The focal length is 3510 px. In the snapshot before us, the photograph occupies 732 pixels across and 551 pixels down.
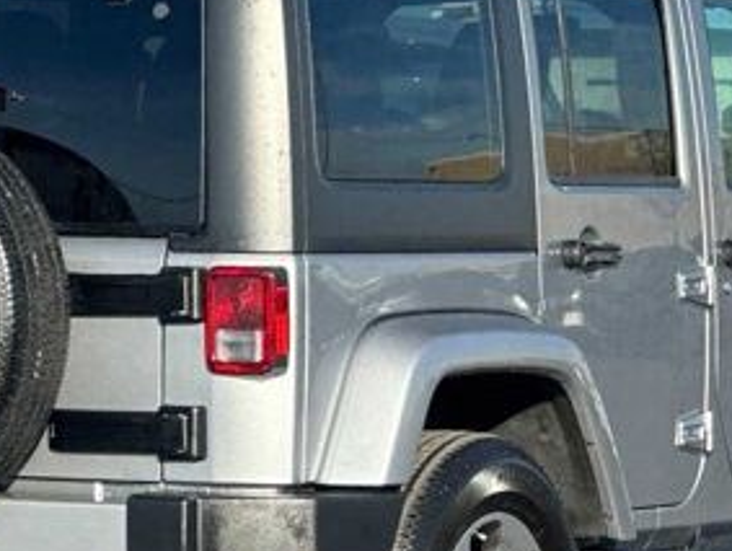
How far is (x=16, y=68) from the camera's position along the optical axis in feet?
24.7

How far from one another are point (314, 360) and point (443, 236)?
568mm

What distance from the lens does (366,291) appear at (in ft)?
24.4

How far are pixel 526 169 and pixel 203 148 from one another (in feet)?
3.22

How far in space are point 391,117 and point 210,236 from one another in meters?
0.63

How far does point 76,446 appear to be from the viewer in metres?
7.34

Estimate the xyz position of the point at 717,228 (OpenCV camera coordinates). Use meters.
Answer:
(0.87, -0.11, 8.67)

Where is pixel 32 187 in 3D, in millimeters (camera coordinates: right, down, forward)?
(-699, -184, 7375)

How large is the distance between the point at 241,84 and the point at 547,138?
3.45ft

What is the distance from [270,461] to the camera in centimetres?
724

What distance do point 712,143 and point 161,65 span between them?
6.10 feet

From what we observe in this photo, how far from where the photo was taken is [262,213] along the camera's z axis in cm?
724

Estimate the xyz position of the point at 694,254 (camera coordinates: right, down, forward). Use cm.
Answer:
(80, -5, 856)

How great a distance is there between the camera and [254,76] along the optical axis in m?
7.31

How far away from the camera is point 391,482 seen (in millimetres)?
7369

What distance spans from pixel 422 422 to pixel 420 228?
44 cm

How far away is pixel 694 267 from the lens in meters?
8.55

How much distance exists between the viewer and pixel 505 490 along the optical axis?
25.4 feet
